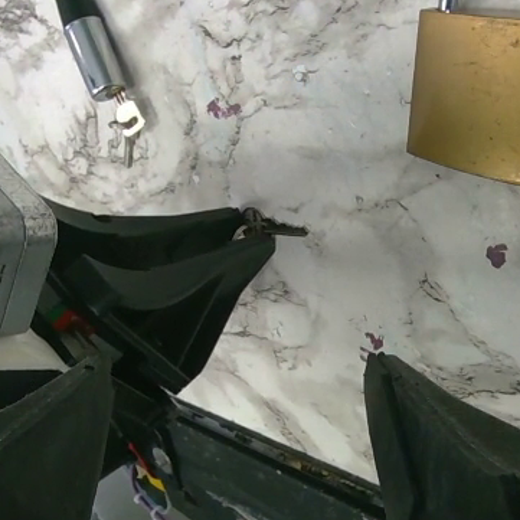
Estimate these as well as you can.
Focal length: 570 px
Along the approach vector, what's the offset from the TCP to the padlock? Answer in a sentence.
The remaining forward travel before the fingers are even with the padlock is 2.4 inches.
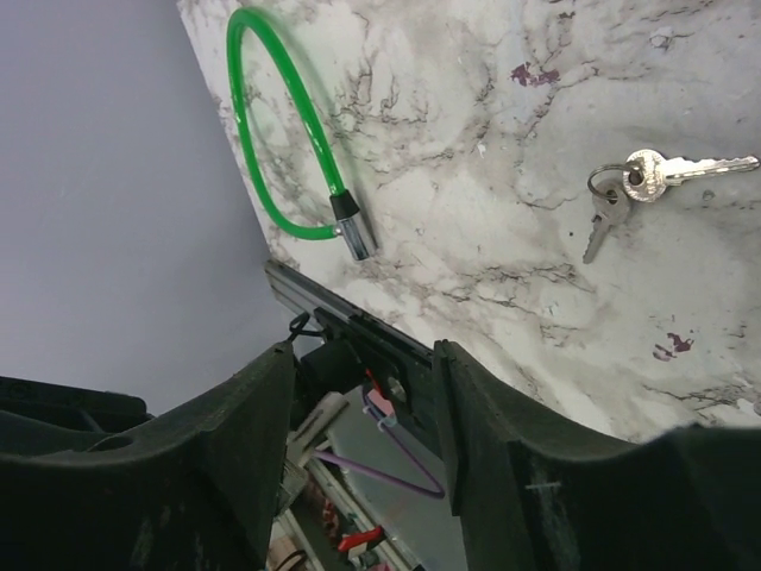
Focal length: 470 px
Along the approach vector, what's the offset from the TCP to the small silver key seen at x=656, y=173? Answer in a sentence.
The remaining forward travel before the fingers are even with the small silver key seen at x=656, y=173 is 2.5 inches.
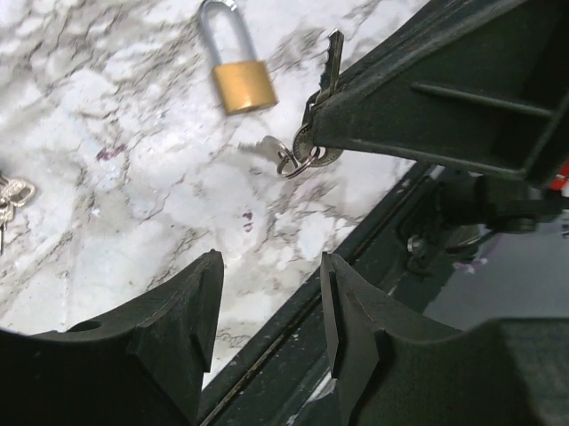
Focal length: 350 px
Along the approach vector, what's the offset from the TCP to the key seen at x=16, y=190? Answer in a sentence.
The remaining forward travel before the fingers are even with the key seen at x=16, y=190 is 3.7 inches.
